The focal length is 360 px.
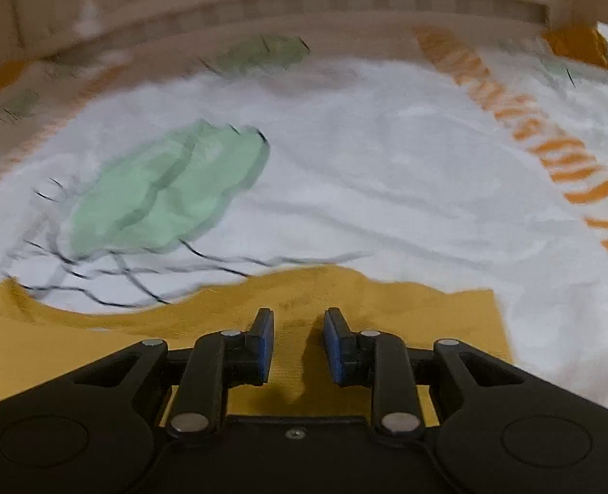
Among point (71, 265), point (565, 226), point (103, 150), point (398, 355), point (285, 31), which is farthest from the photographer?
point (285, 31)

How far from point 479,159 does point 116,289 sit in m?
0.30

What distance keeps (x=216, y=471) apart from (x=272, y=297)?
132mm

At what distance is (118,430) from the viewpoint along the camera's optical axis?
0.05 m

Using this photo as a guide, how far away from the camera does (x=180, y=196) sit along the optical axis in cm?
30.3

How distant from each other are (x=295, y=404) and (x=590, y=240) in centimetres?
21.6

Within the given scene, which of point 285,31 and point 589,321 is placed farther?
point 285,31

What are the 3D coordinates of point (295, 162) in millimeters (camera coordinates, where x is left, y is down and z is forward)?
(8, -75, 312)

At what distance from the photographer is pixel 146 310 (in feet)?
0.62

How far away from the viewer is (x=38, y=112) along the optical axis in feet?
2.12

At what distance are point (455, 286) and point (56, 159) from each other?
56.4cm

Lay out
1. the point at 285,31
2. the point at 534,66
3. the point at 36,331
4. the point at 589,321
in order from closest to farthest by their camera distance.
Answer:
1. the point at 589,321
2. the point at 36,331
3. the point at 534,66
4. the point at 285,31

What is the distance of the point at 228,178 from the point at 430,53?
0.56m

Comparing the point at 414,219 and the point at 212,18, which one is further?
the point at 212,18

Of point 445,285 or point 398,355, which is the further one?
point 445,285

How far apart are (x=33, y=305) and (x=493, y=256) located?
1.022 feet

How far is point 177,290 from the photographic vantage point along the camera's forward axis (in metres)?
0.20

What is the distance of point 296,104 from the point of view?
446mm

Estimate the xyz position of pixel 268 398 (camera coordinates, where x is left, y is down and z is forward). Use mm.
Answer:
(14, 63, 138)

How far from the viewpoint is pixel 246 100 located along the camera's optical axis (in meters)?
0.50

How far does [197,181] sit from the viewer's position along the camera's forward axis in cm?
31.9

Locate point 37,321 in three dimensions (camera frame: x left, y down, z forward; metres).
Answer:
(0.180, 0.052, 0.190)

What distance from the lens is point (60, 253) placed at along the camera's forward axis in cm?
26.0
